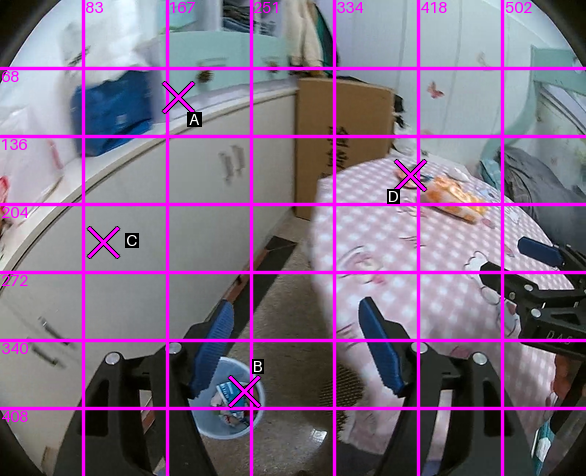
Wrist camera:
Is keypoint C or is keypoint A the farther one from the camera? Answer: Keypoint A
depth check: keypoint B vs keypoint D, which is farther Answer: Keypoint B
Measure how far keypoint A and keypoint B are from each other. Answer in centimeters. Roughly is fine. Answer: 98 centimeters
